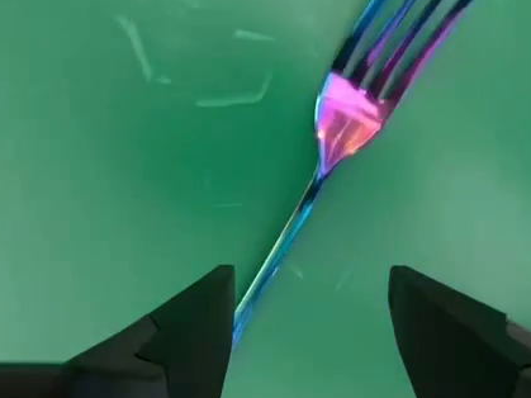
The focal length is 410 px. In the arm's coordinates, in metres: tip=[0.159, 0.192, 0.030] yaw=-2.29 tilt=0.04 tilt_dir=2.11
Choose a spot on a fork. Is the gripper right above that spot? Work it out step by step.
Fork: at (342, 117)
Going straight down, the gripper lands at: (308, 230)
Offset right in the image ≈ 0.009 m
Offset up in the image ≈ 0.036 m
Image right, in the arm's axes = (cos(yaw), sin(yaw)) = (cos(-2.29), sin(-2.29)) = (-0.659, -0.752)
Image up, in the arm's axes = (-sin(yaw), cos(yaw)) = (0.752, -0.659)
Move = offset right * image right + offset up * image up = 0.009 * (-0.659, -0.752) + 0.036 * (0.752, -0.659) = (0.021, -0.030) m
New position = tip + move = (0.159, 0.192) + (0.021, -0.030) = (0.180, 0.162) m
Distance to move = sqrt(0.021^2 + (-0.030)^2) = 0.037 m
Lined up (within 0.02 m)? 0.037 >= 0.02, so no
